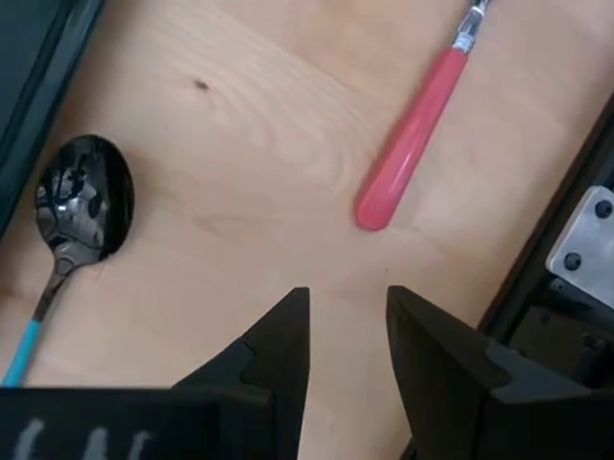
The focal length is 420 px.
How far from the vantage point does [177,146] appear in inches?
7.38

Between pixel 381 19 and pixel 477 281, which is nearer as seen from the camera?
pixel 381 19

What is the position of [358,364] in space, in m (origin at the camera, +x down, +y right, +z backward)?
(0.070, 0.027, -0.216)

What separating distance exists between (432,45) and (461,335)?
163 mm

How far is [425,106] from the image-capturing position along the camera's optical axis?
193mm

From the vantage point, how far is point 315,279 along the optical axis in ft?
0.675

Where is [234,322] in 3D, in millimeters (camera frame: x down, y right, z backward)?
(46, -36, -204)

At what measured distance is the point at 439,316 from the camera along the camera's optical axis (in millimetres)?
85

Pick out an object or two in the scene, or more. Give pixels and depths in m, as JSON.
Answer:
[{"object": "fork", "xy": [415, 134], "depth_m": 0.194}, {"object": "spoon", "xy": [74, 237], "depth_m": 0.173}]

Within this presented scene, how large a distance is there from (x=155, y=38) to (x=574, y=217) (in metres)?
0.211

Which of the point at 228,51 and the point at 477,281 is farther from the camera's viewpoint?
the point at 477,281

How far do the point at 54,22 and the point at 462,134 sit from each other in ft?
0.624

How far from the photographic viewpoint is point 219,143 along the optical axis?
0.623 feet

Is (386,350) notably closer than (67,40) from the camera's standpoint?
No

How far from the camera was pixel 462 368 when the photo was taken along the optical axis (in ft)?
0.209

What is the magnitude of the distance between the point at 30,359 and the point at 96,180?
9.8cm

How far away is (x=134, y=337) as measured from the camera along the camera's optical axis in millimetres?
198

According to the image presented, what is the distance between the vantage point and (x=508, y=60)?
0.200 m
